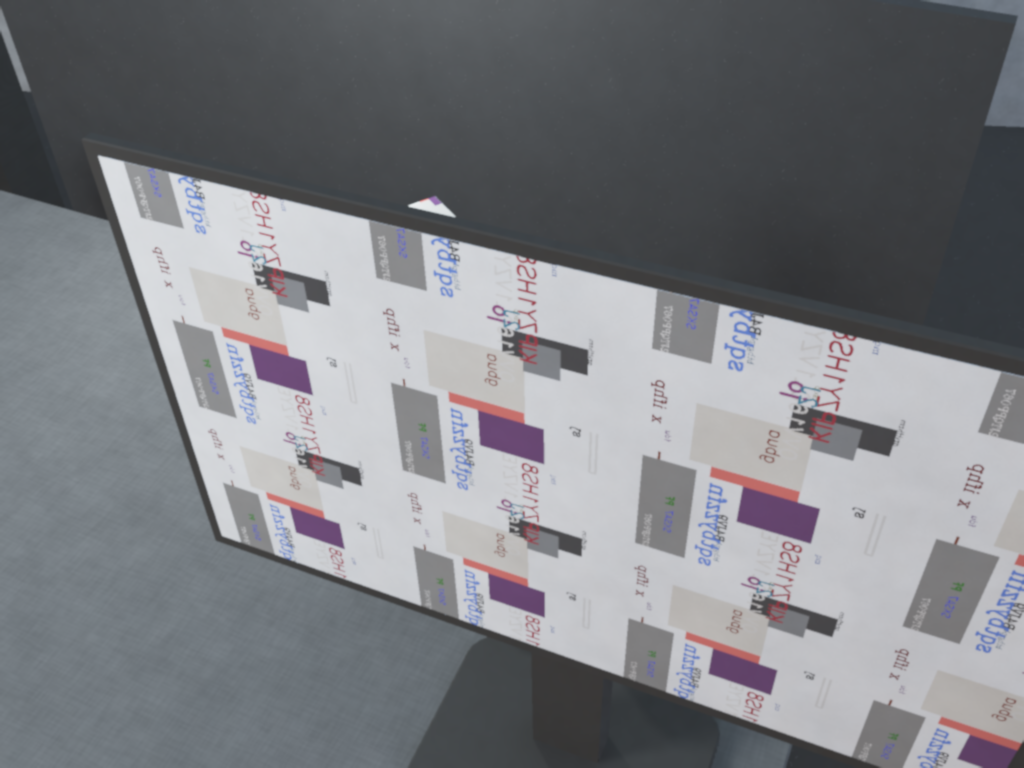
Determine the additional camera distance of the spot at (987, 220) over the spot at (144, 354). It's 174 centimetres farther away.
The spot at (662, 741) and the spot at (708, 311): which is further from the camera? It would be the spot at (662, 741).
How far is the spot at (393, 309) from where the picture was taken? Maybe 60 centimetres.
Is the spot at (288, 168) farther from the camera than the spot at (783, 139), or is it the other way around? The spot at (288, 168) is the more distant one.
